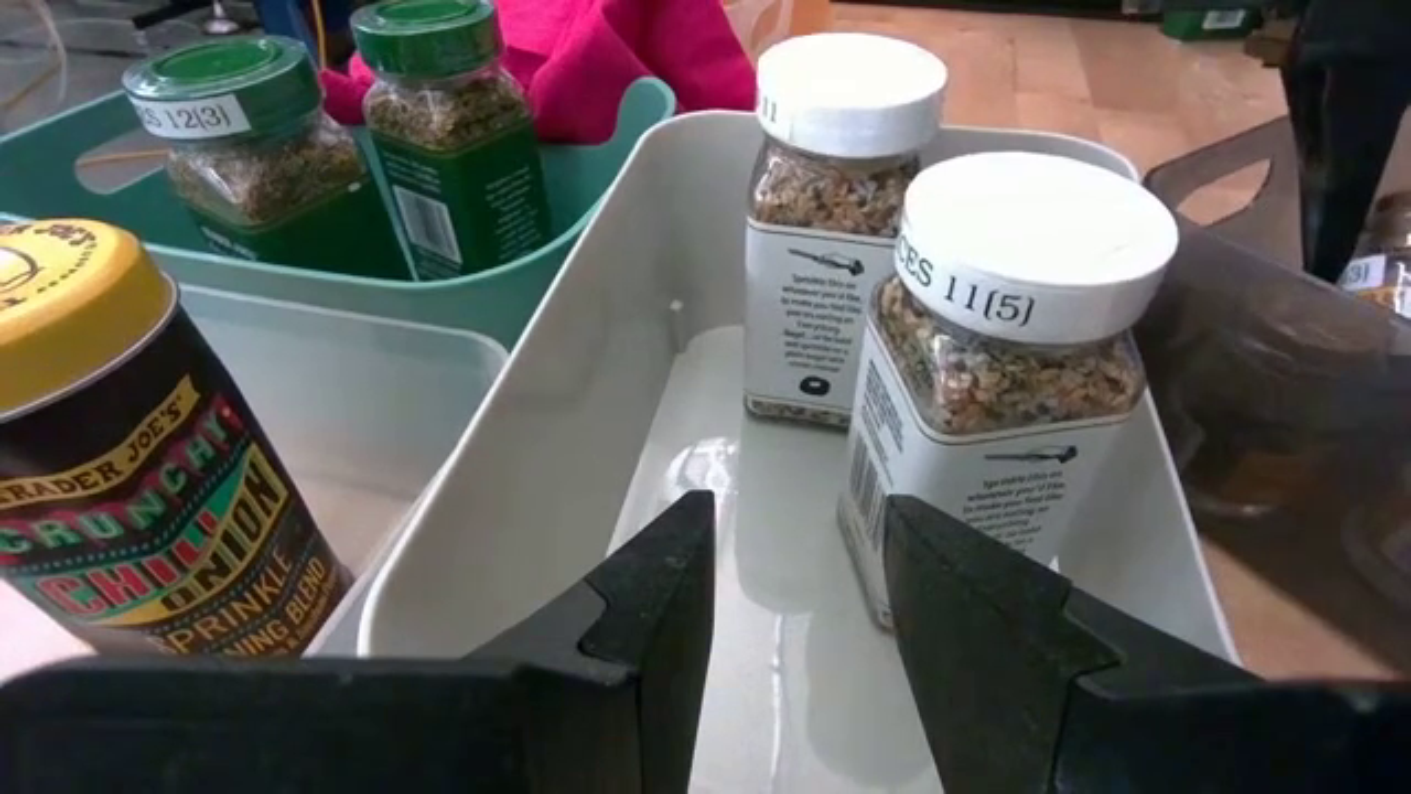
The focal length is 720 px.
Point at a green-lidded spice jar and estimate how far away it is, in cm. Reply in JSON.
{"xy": [267, 168], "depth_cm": 19.8}
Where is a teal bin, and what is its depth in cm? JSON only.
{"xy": [488, 301], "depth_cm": 17.2}
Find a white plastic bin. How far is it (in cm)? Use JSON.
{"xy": [609, 428], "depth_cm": 20.5}
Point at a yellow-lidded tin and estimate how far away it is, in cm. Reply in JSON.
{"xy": [164, 548], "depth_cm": 13.6}
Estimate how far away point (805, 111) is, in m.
0.166
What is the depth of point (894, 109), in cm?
16.2
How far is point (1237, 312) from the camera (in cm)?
17.3
